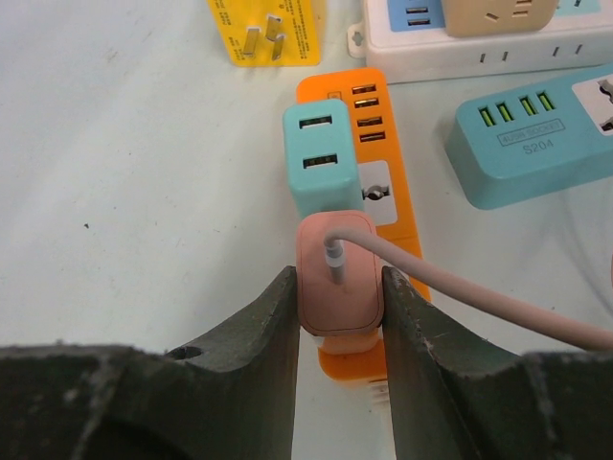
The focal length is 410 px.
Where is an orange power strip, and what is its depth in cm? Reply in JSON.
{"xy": [358, 86], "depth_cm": 21.6}
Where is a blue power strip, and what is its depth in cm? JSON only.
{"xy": [547, 136], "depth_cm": 19.6}
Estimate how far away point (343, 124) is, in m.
0.152
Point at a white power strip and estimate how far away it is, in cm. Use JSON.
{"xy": [586, 38], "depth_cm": 22.8}
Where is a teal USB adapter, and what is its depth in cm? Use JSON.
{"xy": [318, 138], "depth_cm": 15.1}
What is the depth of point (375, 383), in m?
0.181
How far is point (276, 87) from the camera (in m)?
0.264
